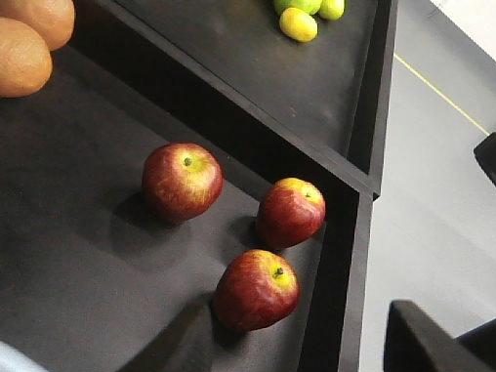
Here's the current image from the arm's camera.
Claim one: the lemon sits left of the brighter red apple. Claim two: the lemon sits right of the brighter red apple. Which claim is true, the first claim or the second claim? The second claim
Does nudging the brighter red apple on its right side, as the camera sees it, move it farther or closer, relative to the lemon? Farther
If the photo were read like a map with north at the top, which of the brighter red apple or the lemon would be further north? The lemon
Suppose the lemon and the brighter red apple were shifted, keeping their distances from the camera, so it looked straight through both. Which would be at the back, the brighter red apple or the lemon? The lemon
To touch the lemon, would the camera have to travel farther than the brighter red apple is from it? Yes
